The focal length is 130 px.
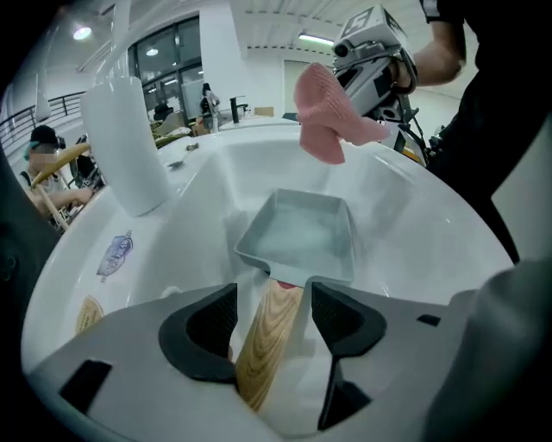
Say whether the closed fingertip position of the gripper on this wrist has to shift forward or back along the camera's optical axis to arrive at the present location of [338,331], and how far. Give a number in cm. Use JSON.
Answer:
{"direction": "back", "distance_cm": 5.6}

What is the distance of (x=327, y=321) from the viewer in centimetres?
6.5

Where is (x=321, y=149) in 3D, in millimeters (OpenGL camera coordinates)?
(39, 62, -103)

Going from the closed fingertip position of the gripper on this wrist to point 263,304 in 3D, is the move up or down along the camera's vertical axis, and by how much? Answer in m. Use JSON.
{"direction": "down", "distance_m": 0.026}

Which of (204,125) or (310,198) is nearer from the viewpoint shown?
(310,198)

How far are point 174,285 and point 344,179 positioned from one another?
13.51 inches

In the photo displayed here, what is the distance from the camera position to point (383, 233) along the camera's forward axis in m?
0.19

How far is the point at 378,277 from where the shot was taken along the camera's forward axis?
187 millimetres

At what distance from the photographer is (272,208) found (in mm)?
283

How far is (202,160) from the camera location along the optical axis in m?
0.19

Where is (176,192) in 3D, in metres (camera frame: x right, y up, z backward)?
(-0.105, 0.029, -0.115)

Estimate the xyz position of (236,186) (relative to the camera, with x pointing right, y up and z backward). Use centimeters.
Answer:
(-9.4, 8.1, -29.3)

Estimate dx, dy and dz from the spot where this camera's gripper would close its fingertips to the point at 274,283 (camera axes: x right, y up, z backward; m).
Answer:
(-0.010, -0.016, -0.024)

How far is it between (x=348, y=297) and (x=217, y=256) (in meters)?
0.16

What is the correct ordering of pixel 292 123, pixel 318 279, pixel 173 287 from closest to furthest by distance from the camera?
pixel 173 287, pixel 318 279, pixel 292 123

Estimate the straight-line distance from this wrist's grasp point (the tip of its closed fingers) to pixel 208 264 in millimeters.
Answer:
94

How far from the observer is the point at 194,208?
0.14m

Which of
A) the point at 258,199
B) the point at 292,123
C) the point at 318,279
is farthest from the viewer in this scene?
the point at 292,123

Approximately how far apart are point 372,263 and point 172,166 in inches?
14.97

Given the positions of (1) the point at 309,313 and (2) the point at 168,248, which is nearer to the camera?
(2) the point at 168,248

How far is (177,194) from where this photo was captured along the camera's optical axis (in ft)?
0.37

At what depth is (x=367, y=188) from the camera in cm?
22.1

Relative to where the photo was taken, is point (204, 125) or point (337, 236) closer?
point (337, 236)

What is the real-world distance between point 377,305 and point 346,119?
0.399 feet

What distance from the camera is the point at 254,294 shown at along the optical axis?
0.581 feet

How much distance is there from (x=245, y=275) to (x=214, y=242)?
7.3cm

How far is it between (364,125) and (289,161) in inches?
9.00
